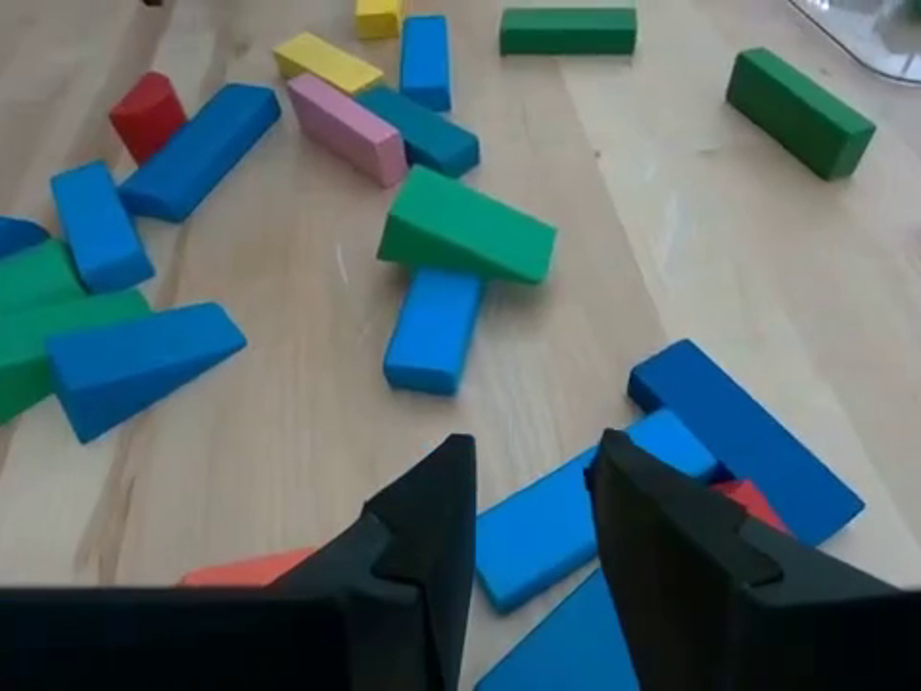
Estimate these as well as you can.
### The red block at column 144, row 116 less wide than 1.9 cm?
no

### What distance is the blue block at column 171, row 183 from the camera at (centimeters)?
27.3 cm

